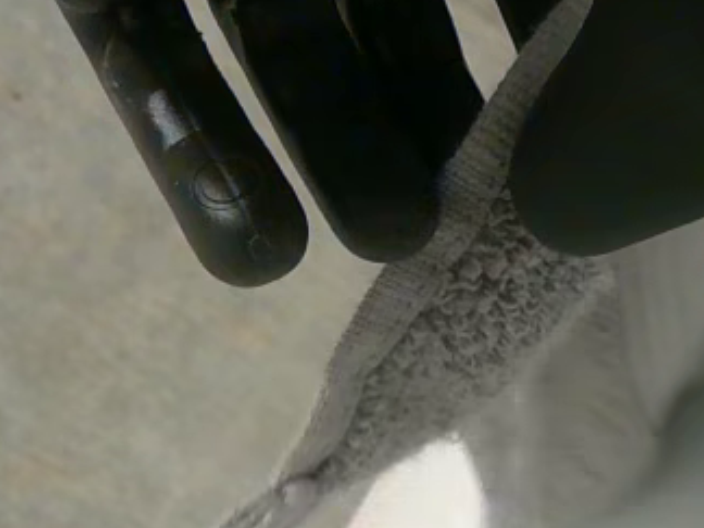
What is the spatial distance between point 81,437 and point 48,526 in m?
0.069

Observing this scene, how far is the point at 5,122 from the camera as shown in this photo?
63.3cm

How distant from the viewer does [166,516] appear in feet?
2.214

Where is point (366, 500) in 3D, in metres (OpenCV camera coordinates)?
(0.013, 0.191, 0.693)

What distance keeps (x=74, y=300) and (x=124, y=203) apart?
0.079 m

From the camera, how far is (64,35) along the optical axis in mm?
637

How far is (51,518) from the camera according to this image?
0.658 m

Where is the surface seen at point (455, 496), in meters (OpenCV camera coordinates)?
(0.070, 0.156, 0.567)

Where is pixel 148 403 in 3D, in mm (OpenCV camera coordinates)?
(-149, 104, 666)

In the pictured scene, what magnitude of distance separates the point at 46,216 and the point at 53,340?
8.9cm

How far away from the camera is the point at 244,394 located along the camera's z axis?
68.1 centimetres

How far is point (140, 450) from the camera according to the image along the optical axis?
66.8 centimetres

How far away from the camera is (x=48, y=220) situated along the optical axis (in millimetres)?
644

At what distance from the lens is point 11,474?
0.651 metres

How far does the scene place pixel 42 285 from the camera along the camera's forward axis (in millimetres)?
646
